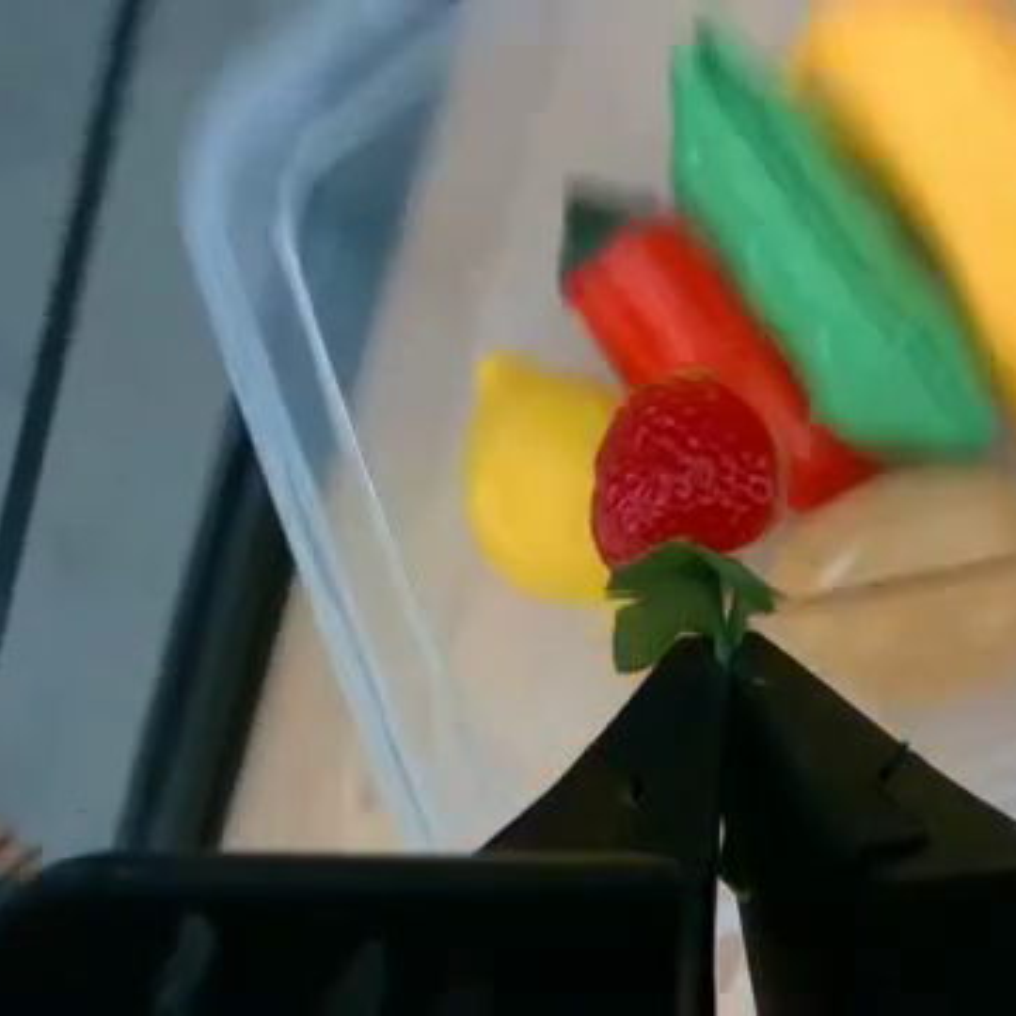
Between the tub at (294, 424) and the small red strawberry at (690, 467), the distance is 6.7 in.
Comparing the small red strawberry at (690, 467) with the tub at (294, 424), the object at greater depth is the tub.
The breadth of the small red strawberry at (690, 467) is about 0.9 in.
